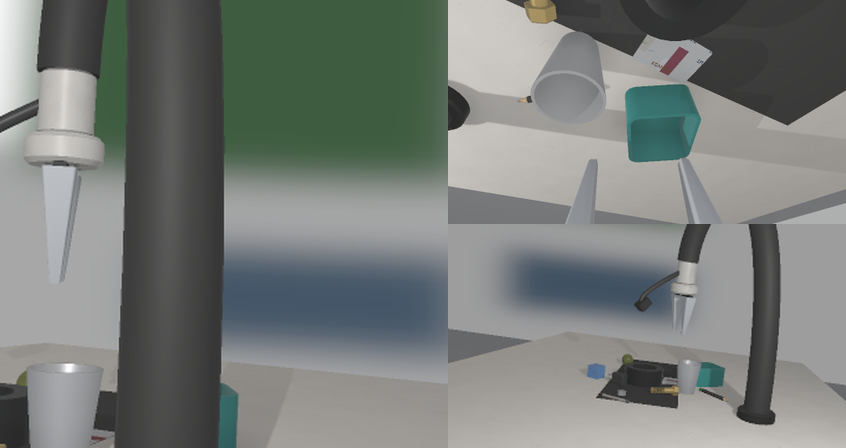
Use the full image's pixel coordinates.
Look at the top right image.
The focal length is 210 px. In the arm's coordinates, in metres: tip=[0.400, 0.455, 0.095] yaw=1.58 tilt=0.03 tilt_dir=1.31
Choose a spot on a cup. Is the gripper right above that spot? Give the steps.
Cup: at (571, 89)
Where the gripper would land: (625, 36)
Gap right in the image ≈ -0.062 m
Gap up in the image ≈ -0.040 m
Image right, in the arm's axes = (cos(yaw), sin(yaw)) = (cos(1.58), sin(1.58)) = (-0.009, 1.000)
Image up, in the arm's axes = (-sin(yaw), cos(yaw)) = (-1.000, -0.009)
Move = gap right · image right + gap up · image up = -0.062 · (-0.009, 1.000) + (-0.040) · (-1.000, -0.009) = (0.041, -0.062) m
New position = tip + move = (0.400, 0.455) + (0.041, -0.062) = (0.441, 0.393) m
Length of the move = √(0.041² + (-0.062)²) = 0.074 m
Lined up (within 0.02 m)? 0.074 ≥ 0.02, so no
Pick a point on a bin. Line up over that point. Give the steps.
Bin: at (660, 130)
Where the gripper would land: (625, 36)
Gap right in the image ≈ 0.062 m
Gap up in the image ≈ -0.177 m
Image right, in the arm's axes = (cos(yaw), sin(yaw)) = (cos(1.58), sin(1.58)) = (-0.009, 1.000)
Image up, in the arm's axes = (-sin(yaw), cos(yaw)) = (-1.000, -0.009)
Move = gap right · image right + gap up · image up = 0.062 · (-0.009, 1.000) + (-0.177) · (-1.000, -0.009) = (0.176, 0.064) m
New position = tip + move = (0.400, 0.455) + (0.176, 0.064) = (0.576, 0.519) m
Length of the move = √(0.176² + 0.064²) = 0.187 m
Already lined up (within 0.02 m)? 0.187 ≥ 0.02, so no
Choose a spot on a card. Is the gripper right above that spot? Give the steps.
Card: at (672, 56)
Where the gripper would land: (625, 36)
Gap right in the image ≈ 0.059 m
Gap up in the image ≈ -0.029 m
Image right, in the arm's axes = (cos(yaw), sin(yaw)) = (cos(1.58), sin(1.58)) = (-0.009, 1.000)
Image up, in the arm's axes = (-sin(yaw), cos(yaw)) = (-1.000, -0.009)
Move = gap right · image right + gap up · image up = 0.059 · (-0.009, 1.000) + (-0.029) · (-1.000, -0.009) = (0.028, 0.059) m
New position = tip + move = (0.400, 0.455) + (0.028, 0.059) = (0.428, 0.514) m
Length of the move = √(0.028² + 0.059²) = 0.065 m
Lined up (within 0.02 m)? 0.065 ≥ 0.02, so no
